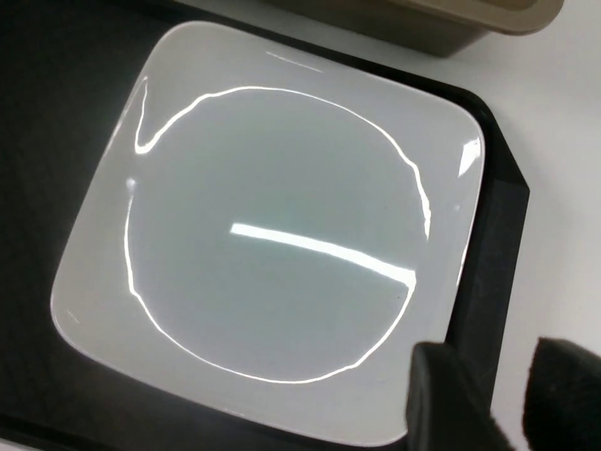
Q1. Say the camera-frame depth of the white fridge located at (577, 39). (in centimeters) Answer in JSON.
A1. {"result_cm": null}

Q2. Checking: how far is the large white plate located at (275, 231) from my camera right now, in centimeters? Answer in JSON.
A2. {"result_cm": 37.0}

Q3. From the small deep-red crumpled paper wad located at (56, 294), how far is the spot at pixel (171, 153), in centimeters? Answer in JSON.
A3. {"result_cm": null}

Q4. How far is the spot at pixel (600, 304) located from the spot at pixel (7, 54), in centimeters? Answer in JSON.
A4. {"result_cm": 43.7}

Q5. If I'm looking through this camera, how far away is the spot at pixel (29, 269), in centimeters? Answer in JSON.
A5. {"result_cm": 35.1}

